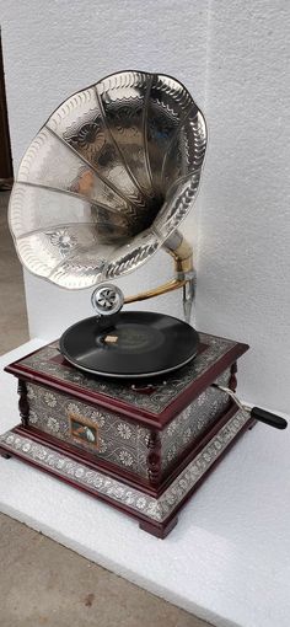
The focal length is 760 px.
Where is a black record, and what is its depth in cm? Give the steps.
Position in the image: (130, 344)
Endpoints: (60, 348), (198, 342)
Apparent size = sqrt((198 - 60)**2 + (348 - 342)**2) = 138 px
Actual size ~ 24.7 cm
Distance from the camera = focal length * actual size / apparent size = 760 * 24.7 / 138 = 136.0 cm
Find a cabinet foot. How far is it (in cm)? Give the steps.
Position in the image: (159, 528)
Endpoints: (141, 529), (176, 524)
Apparent size = sqrt((176 - 141)**2 + (529 - 524)**2) = 35 px
Actual size ~ 5.8 cm
Distance from the camera = focal length * actual size / apparent size = 760 * 5.8 / 35 = 125.9 cm
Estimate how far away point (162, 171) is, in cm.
134.9
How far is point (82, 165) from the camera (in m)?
1.41
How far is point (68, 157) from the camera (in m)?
1.40
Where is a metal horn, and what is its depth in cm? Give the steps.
Position in the image: (111, 185)
Endpoints: (57, 283), (170, 76)
Apparent size = sqrt((170 - 57)**2 + (283 - 76)**2) = 236 px
Actual size ~ 42.8 cm
Distance from the camera = focal length * actual size / apparent size = 760 * 42.8 / 236 = 137.8 cm
